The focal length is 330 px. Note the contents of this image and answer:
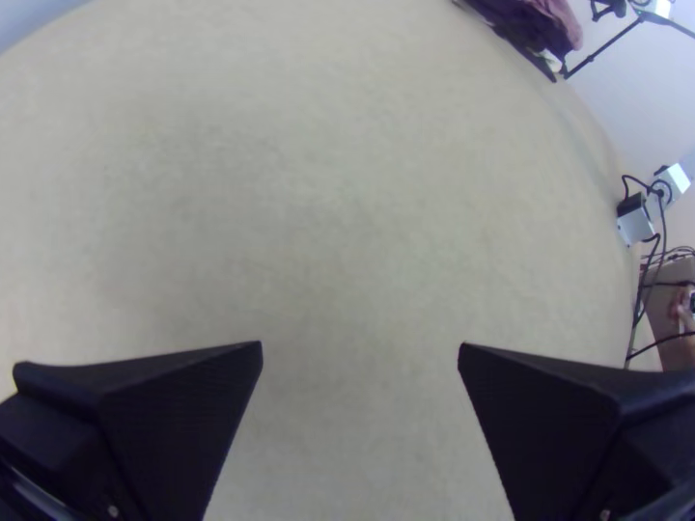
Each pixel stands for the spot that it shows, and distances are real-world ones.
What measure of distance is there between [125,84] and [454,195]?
11.27 inches

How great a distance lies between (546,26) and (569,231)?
0.461m

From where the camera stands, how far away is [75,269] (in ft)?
0.481

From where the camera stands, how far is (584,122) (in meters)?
0.506

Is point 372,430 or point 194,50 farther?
point 194,50

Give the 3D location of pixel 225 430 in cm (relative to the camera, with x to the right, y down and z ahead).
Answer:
(-3.5, 4.8, 8.1)

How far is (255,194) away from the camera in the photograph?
0.203m

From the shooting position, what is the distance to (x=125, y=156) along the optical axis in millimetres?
177

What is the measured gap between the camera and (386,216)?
23.4 centimetres

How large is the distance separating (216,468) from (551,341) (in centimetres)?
30.0

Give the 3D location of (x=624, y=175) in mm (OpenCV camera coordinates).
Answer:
(607, -194, 529)

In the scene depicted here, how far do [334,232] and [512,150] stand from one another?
25.3 cm

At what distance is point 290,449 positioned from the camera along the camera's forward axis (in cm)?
16.3

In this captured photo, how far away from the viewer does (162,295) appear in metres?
0.164

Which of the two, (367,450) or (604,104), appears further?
(604,104)

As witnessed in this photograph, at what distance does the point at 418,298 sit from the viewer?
0.224m

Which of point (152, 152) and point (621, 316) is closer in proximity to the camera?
point (152, 152)

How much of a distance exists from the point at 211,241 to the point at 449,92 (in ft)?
0.960

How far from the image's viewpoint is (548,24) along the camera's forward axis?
445 mm

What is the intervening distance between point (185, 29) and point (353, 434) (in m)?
0.353

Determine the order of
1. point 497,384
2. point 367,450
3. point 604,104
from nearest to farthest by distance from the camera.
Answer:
point 497,384, point 367,450, point 604,104

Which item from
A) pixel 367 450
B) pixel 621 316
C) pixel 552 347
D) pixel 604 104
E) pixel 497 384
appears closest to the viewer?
pixel 497 384

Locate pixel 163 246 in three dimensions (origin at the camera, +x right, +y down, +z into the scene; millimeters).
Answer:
(-107, -8, 172)
